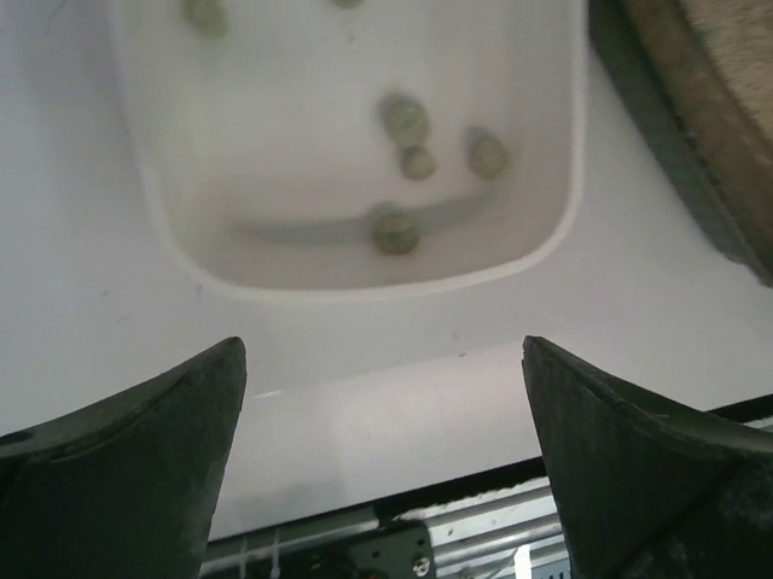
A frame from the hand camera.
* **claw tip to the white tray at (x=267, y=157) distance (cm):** 24.8
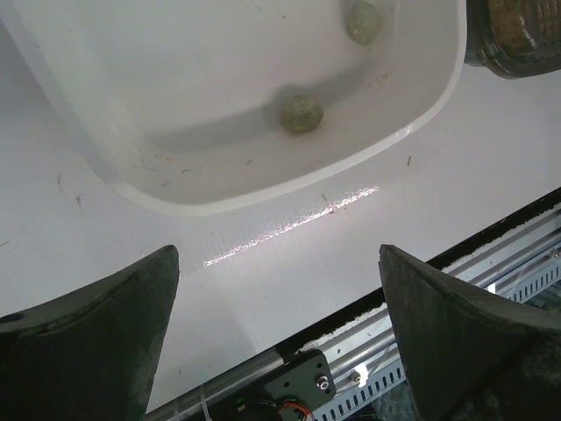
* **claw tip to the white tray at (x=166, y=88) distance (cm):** 17.5
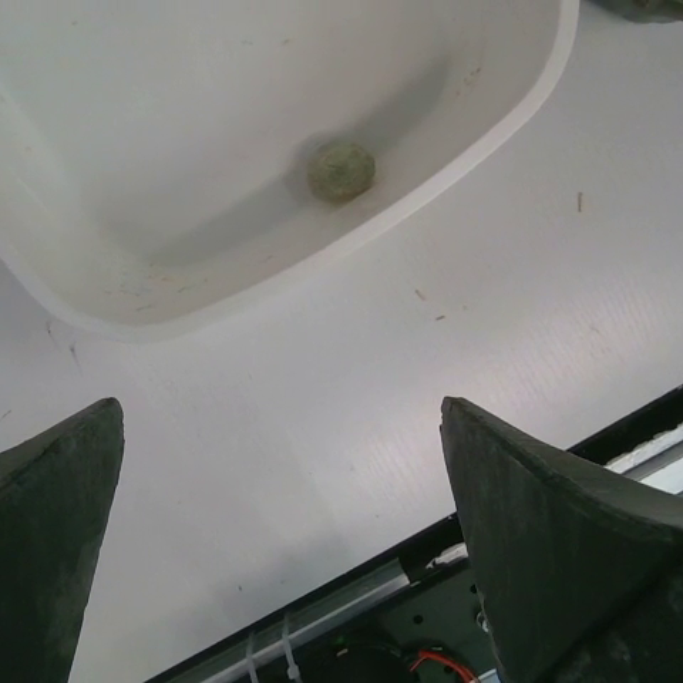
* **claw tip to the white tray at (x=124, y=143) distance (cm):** 22.6
